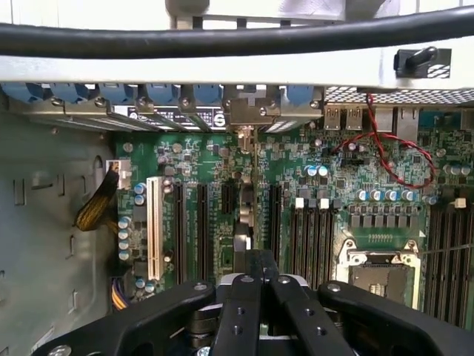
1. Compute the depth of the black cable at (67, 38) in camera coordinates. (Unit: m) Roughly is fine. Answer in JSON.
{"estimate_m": 0.09}
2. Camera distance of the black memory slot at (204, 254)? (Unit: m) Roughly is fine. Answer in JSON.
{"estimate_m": 0.25}
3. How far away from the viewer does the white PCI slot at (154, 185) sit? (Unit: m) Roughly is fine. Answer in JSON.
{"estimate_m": 0.24}
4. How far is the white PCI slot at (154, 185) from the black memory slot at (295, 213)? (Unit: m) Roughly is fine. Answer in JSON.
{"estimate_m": 0.12}
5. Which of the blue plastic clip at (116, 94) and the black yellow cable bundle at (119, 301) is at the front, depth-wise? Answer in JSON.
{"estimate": "blue plastic clip"}
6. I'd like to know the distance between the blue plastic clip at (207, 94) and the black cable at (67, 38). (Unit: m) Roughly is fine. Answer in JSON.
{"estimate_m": 0.06}
